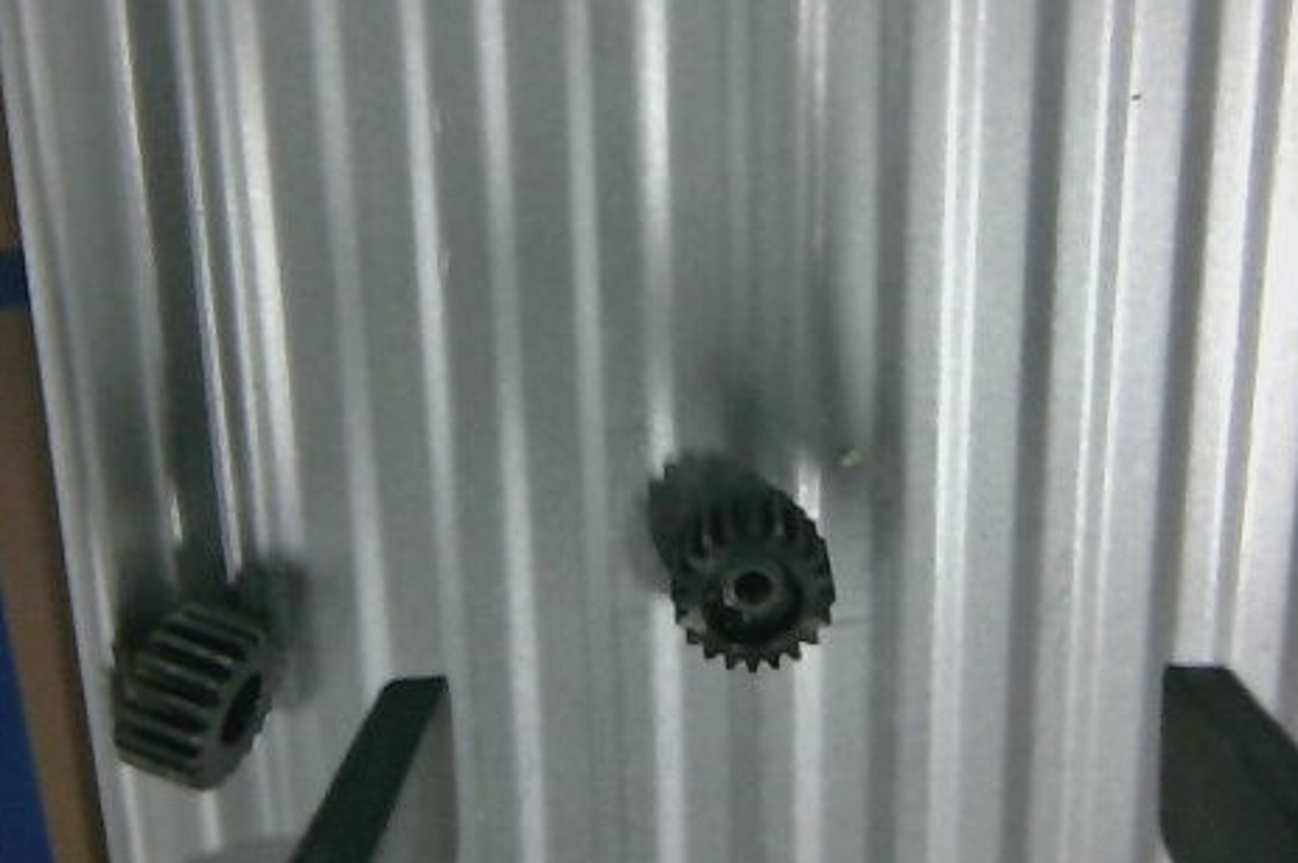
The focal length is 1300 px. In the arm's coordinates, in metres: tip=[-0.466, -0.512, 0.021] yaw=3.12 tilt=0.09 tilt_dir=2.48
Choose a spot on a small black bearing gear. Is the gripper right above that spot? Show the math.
Small black bearing gear: at (744, 553)
Spot straight below the gripper: (787, 667)
Error right in the image ≈ -0.005 m
Error up in the image ≈ 0.015 m
Image right, in the arm's axes = (cos(yaw), sin(yaw)) = (cos(3.12), sin(3.12)) = (-1.000, 0.022)
Image up, in the arm's axes = (-sin(yaw), cos(yaw)) = (-0.022, -1.000)
Move = error right × image right + error up × image up = -0.005 × (-1.000, 0.022) + 0.015 × (-0.022, -1.000) = (0.005, -0.015) m
Goal = tip + move = (-0.466, -0.512) + (0.005, -0.015) = (-0.461, -0.527) m
Distance to move = √(0.005² + (-0.015)²) = 0.016 m
Lined up (within 0.02 m)? 0.016 < 0.02, so yes
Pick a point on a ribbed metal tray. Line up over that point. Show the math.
Ribbed metal tray: at (968, 54)
Spot straight below the gripper: (787, 667)
Error right in the image ≈ 0.026 m
Error up in the image ≈ 0.079 m
Image right, in the arm's axes = (cos(yaw), sin(yaw)) = (cos(3.12), sin(3.12)) = (-1.000, 0.022)
Image up, in the arm's axes = (-sin(yaw), cos(yaw)) = (-0.022, -1.000)
Move = error right × image right + error up × image up = 0.026 × (-1.000, 0.022) + 0.079 × (-0.022, -1.000) = (-0.028, -0.078) m
Goal = tip + move = (-0.466, -0.512) + (-0.028, -0.078) = (-0.494, -0.590) m
Distance to move = √((-0.028)² + (-0.078)²) = 0.083 m
Lined up already (within 0.02 m)? 0.083 ≥ 0.02, so no
